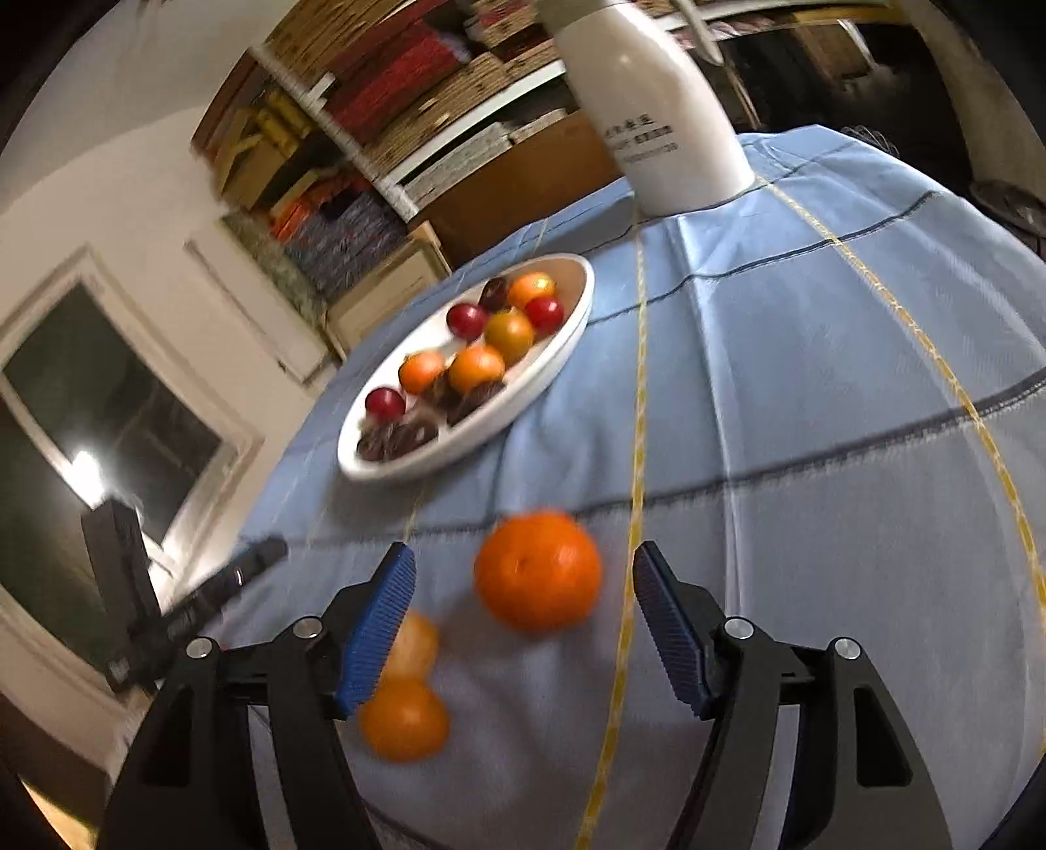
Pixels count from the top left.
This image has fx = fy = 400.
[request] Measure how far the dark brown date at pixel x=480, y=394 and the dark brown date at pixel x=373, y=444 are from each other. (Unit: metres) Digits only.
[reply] 0.114
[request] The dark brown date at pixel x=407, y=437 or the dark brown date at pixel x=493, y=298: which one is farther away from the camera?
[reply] dark brown date at pixel x=493, y=298
